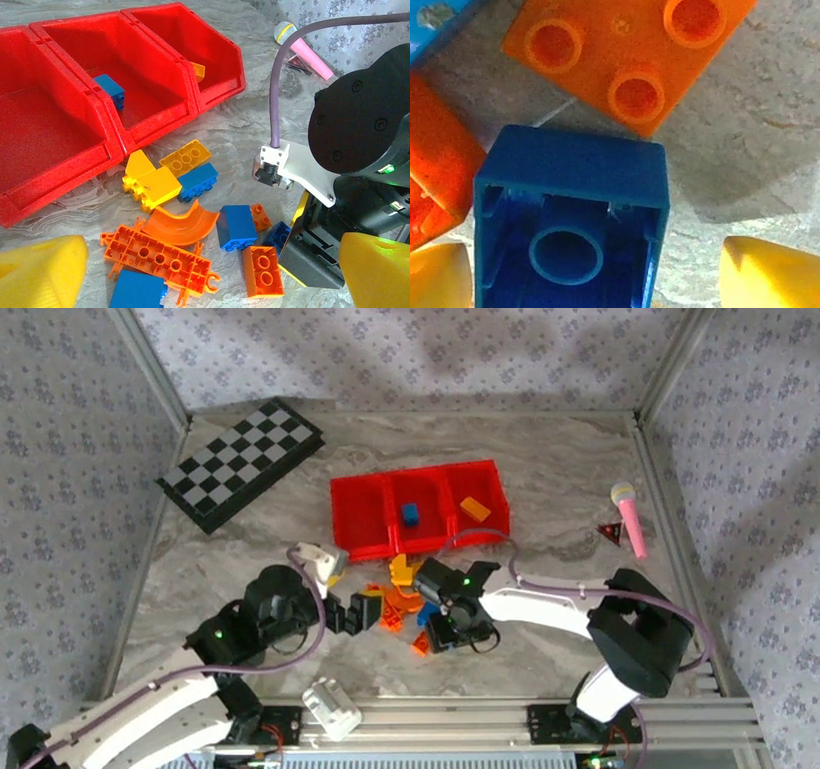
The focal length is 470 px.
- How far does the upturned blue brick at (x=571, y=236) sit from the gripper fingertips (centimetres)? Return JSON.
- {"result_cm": 1.0}
